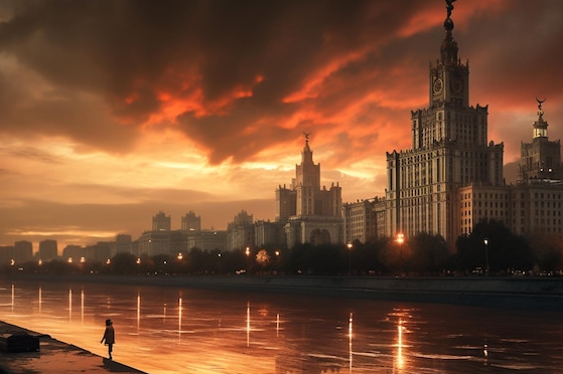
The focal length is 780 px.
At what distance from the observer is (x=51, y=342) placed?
3948 centimetres

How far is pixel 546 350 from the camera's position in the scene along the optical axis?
3974 cm

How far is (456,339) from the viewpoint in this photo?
45.9 metres

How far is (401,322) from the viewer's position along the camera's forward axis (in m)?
59.0

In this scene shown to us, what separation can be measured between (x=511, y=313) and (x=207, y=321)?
1004 inches

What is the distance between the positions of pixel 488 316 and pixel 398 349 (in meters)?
24.6

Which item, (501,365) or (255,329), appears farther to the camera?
(255,329)

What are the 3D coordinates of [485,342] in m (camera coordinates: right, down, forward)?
(11.54, 8.79, 44.04)

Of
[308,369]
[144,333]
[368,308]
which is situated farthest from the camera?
[368,308]

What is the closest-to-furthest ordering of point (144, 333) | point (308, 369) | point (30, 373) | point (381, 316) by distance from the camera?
1. point (30, 373)
2. point (308, 369)
3. point (144, 333)
4. point (381, 316)

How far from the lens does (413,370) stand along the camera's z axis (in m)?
33.3

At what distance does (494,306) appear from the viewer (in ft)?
240

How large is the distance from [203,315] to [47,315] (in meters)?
14.6

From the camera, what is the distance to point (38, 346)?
35885 mm

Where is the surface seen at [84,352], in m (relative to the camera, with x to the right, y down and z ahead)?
(-9.06, 7.61, 35.96)

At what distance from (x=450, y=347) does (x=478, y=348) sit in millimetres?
1515

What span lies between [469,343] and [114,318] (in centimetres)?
3372

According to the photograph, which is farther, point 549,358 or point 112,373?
point 549,358

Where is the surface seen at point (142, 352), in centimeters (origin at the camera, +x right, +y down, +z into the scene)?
(-723, 862, 4074)

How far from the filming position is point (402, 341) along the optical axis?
45.3 meters

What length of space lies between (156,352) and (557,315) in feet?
117

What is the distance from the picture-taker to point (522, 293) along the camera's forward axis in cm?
7306
